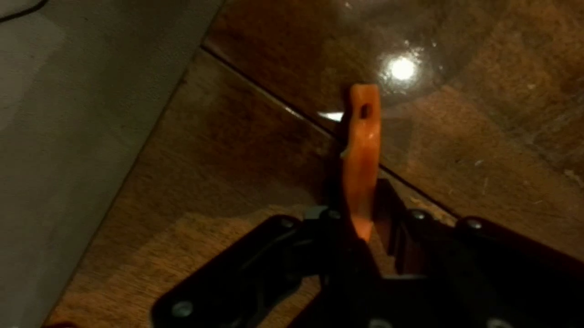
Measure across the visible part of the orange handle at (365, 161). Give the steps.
Physical size ≈ 1.7 cm
Opposite edges: (342, 160), (379, 163)
Apparent size = sqrt((379 - 342)^2 + (163 - 160)^2) = 37 px
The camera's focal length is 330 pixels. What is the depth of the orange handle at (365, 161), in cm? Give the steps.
Distance from the camera = focal length * physical size / apparent size = 330 * 1.7 / 37 = 15.2 cm
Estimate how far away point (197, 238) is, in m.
0.169
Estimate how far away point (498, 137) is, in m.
0.174
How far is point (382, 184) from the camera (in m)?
0.158
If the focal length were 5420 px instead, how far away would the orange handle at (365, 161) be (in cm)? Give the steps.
Distance from the camera = focal length * physical size / apparent size = 5420 * 1.7 / 37 = 249.0 cm
